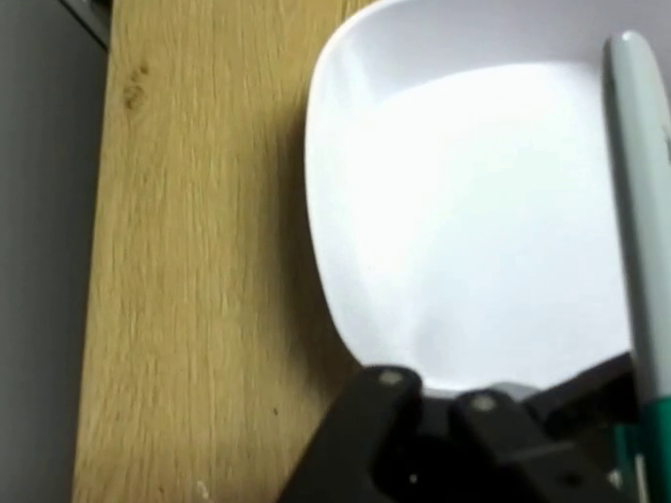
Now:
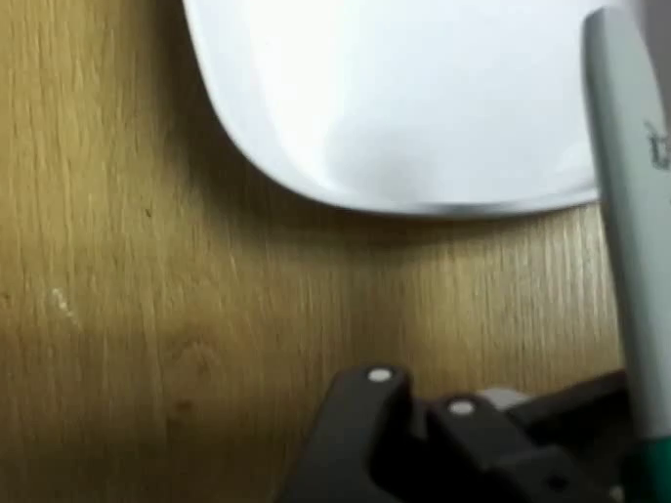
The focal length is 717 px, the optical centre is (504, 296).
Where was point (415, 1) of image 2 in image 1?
[485, 223]
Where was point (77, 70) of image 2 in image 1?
[223, 301]
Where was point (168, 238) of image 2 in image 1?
[291, 431]
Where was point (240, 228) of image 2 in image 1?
hidden
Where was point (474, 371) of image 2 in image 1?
out of view
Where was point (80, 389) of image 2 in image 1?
out of view
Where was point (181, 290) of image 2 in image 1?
hidden
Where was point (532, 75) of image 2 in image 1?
[586, 273]
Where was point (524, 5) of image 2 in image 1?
[574, 217]
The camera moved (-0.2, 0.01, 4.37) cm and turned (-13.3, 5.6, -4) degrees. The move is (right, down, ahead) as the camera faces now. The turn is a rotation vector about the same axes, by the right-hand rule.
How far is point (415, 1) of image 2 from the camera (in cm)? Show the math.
In image 1: (485, 223)
Lens distortion: small
Without the rotation = (485, 223) rotated by (13.3, -5.6, 4) degrees = (423, 43)
Shift in y = 43 - 1 = 42 px
Pixels from centre = 43 - 296 = -253 px
Depth = (focal length · move down - pixels from centre · move ahead) / shift = (717 · 0.01 - (-253) · 4.37) / 42 = (7.17 - (-1105.61)) / 42 = 1112.78 / 42 = 26.5 cm
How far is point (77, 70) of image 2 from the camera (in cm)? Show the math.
In image 1: (223, 301)
Lens distortion: small
Without the rotation = (223, 301) rotated by (13.3, -5.6, 4) degrees = (135, 104)
Shift in x = 135 - 77 = 58 px
Pixels from centre = 135 - 504 = -369 px
Depth = (focal length · move right - pixels from centre · move ahead) / shift = (717 · (-0.2) - (-369) · 4.37) / 58 = (-143.4 - (-1612.53)) / 58 = 1469.13 / 58 = 25.3 cm
